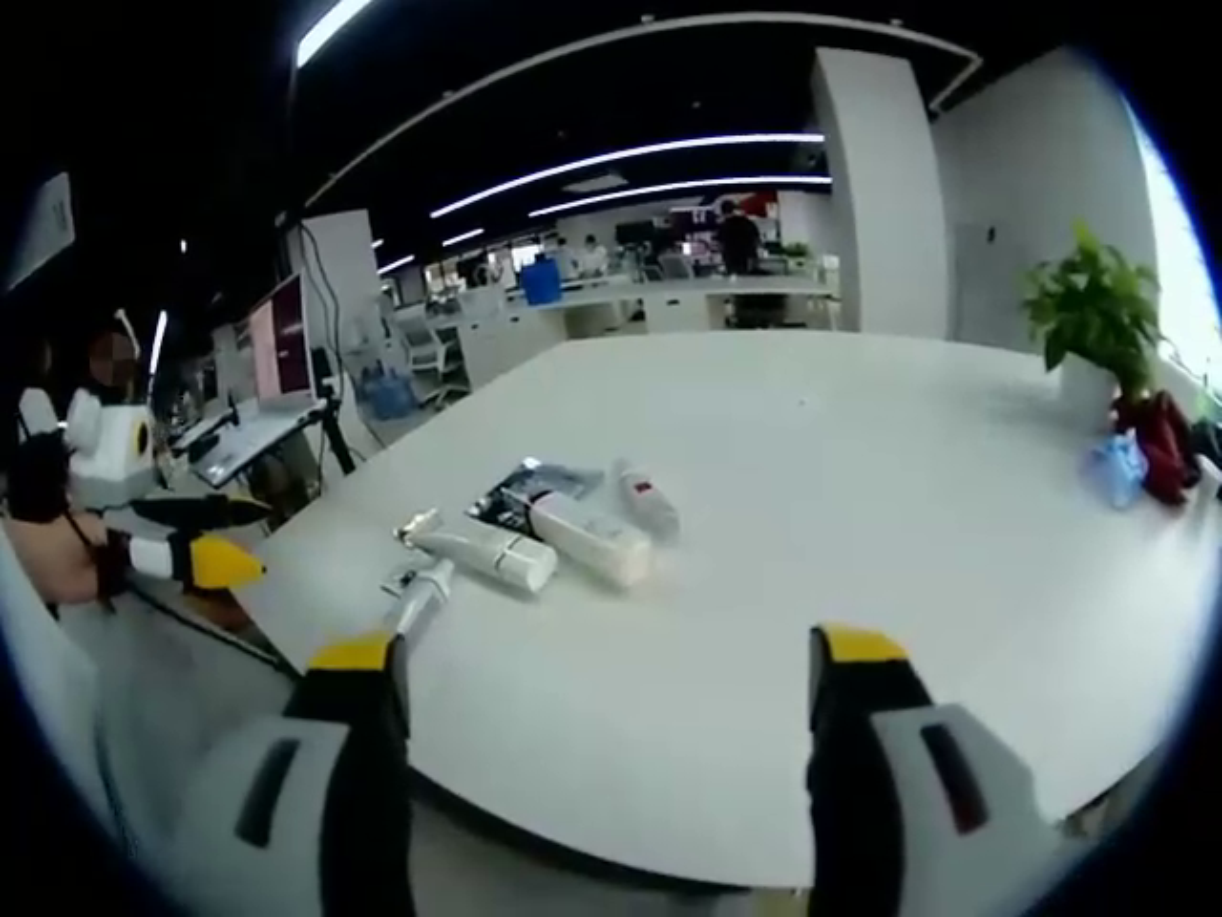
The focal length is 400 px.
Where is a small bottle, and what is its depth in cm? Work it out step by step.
Pixel: (583, 533)
Endpoints: (577, 562), (601, 514)
Size in pixels = √((601 − 577)² + (562 − 514)²) = 54 px
Actual size ≈ 4.4 cm
Distance from the camera = focal length × actual size / size in pixels = 400 × 4.4 / 54 = 32.6 cm
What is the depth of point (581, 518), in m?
0.333
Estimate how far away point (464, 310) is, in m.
2.998
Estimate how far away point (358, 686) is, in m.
0.069
